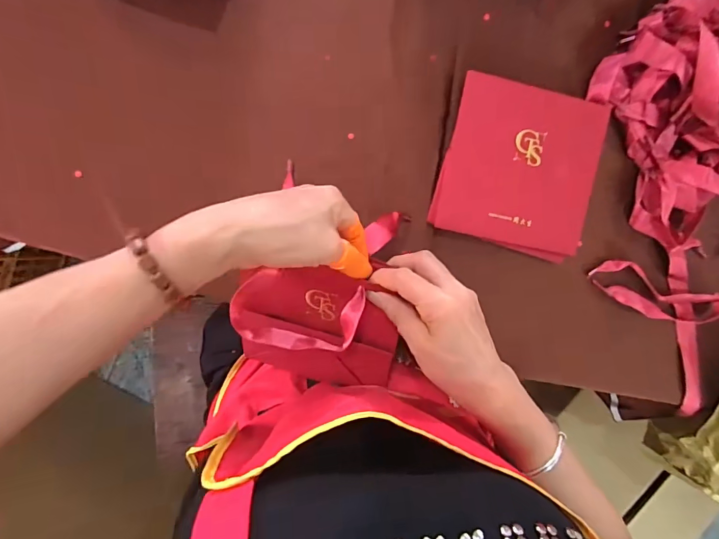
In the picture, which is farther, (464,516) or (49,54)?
(49,54)

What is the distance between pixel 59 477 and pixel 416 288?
0.587 m

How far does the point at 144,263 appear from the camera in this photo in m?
0.212

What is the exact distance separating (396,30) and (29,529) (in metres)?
0.707

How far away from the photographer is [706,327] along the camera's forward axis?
43.6 centimetres

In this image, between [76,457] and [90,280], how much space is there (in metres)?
0.526

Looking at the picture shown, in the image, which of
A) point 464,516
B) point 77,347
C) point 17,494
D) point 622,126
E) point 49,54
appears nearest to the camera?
point 464,516

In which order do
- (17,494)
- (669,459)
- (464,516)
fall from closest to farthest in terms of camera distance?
(464,516) → (669,459) → (17,494)

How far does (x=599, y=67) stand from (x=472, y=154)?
157 mm

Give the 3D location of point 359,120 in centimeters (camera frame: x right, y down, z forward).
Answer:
(0.1, -13.3, 36.8)

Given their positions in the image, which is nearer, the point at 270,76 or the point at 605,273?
the point at 270,76

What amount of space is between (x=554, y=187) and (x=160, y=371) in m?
0.565

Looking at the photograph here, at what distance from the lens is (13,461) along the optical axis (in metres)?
0.537

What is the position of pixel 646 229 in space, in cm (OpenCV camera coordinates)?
(28.7, -4.0, 38.7)

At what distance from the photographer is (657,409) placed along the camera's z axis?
0.477 metres

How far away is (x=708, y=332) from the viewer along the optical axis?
1.419ft

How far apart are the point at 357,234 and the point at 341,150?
109 millimetres

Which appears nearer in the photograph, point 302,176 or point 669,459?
point 302,176

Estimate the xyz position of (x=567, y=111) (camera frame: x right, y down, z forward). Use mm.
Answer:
(186, -141, 351)

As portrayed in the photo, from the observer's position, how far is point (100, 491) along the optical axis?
613 mm

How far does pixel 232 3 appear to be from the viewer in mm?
349

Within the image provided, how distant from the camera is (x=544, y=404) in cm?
69.4

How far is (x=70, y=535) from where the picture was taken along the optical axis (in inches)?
22.24
